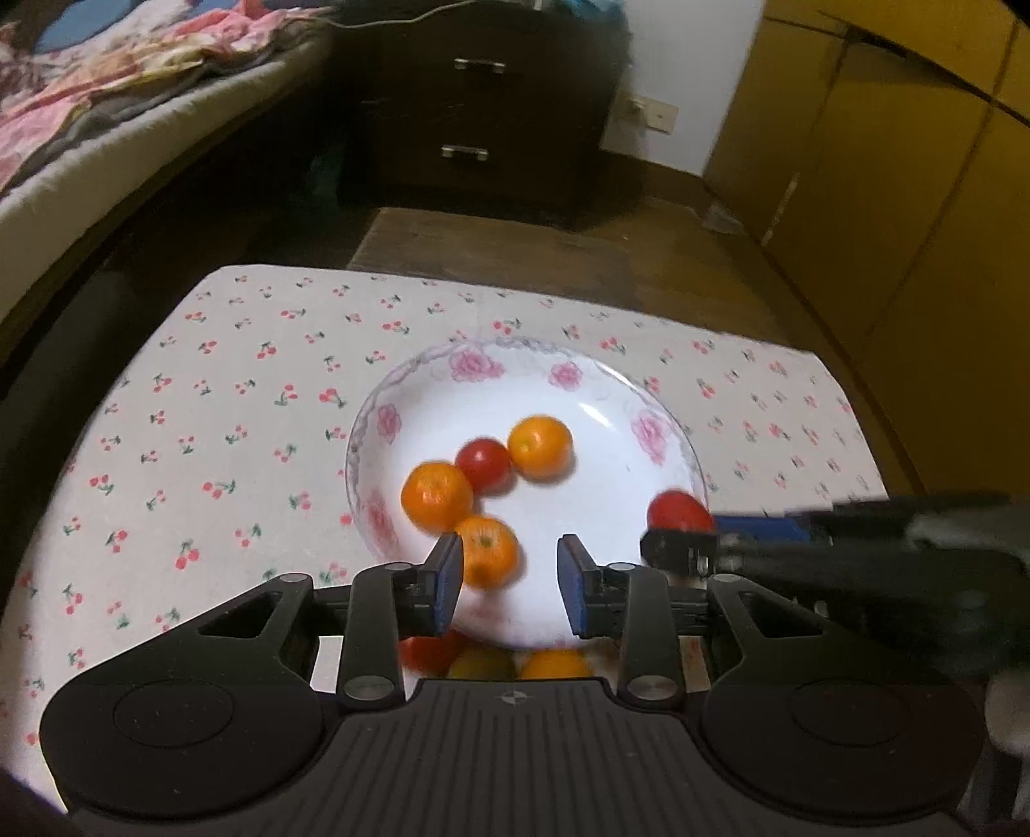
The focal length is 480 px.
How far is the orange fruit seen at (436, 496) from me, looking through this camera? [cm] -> 21.5 centimetres
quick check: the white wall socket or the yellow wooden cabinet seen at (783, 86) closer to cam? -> The yellow wooden cabinet
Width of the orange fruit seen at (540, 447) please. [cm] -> 3.4 centimetres
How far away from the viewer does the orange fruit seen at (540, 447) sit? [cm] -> 24.6 centimetres
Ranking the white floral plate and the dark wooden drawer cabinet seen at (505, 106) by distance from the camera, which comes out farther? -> The dark wooden drawer cabinet
